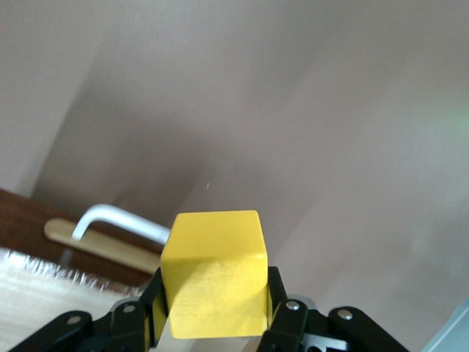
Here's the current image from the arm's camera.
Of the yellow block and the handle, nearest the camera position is the yellow block.
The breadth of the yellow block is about 1.9 inches.
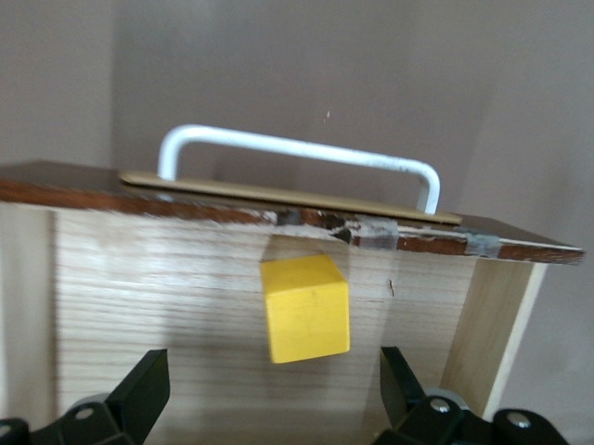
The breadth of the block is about 1.8 inches.
